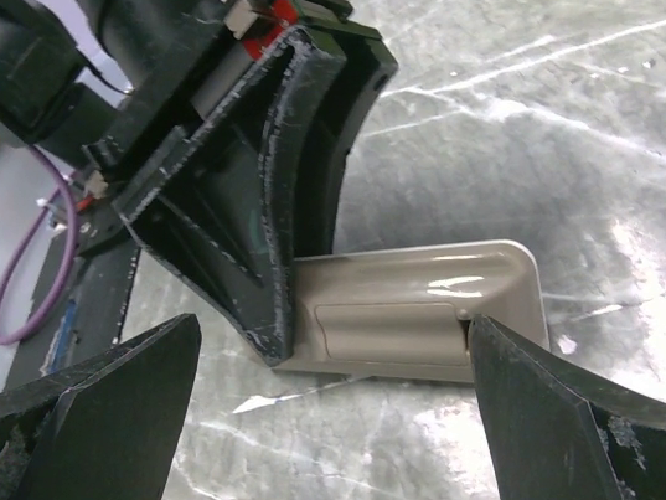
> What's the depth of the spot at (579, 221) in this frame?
Depth: 184 millimetres.
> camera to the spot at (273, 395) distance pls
I'd estimate 224 millimetres.
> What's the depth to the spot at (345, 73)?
The camera is 178 millimetres from the spot at (345, 73).
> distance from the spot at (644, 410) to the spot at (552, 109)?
Around 177 millimetres, point to point.
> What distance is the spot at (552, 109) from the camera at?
Approximately 218 millimetres.
